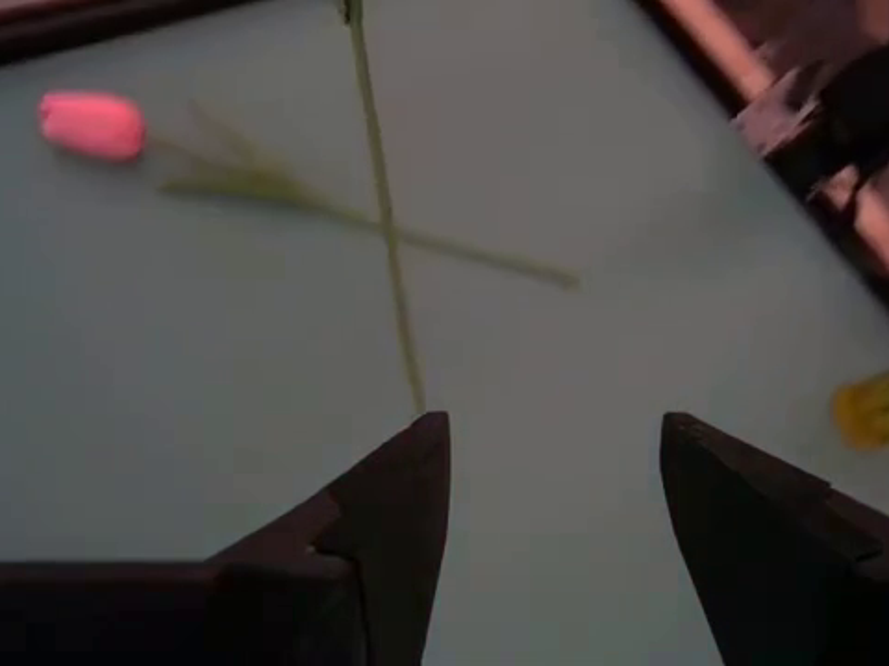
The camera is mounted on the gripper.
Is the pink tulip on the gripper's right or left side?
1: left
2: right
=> 1
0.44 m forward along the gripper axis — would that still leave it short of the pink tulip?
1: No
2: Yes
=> 1
